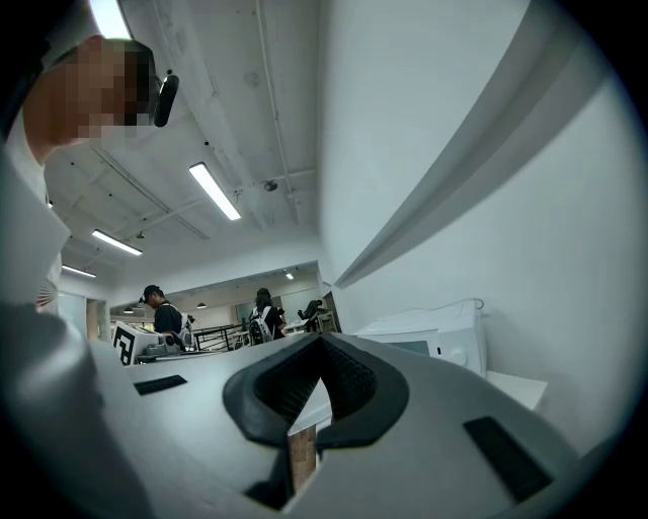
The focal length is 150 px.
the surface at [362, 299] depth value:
201 cm
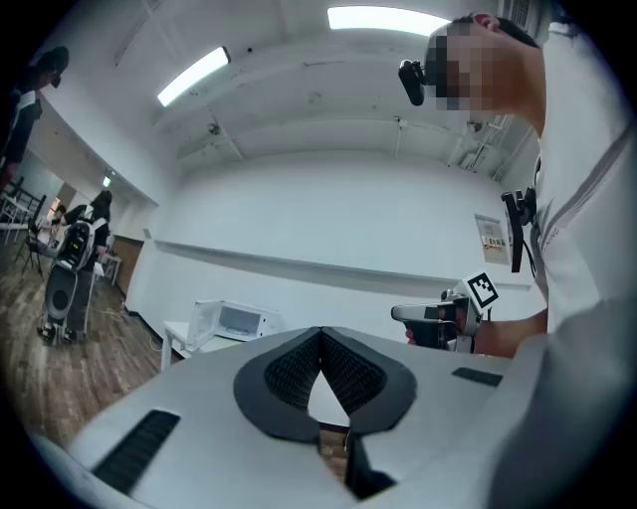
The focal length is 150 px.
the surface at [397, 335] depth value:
107 cm
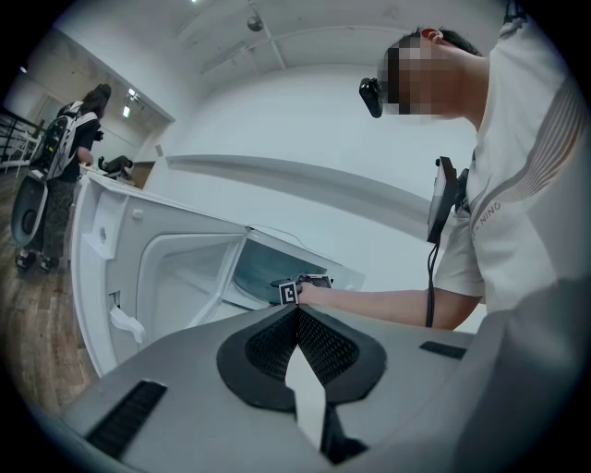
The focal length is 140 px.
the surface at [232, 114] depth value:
119 cm
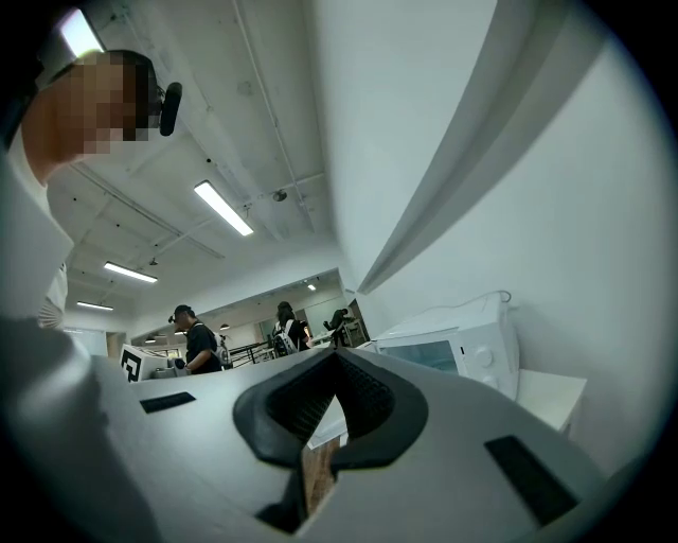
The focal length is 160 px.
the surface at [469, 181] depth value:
44 cm
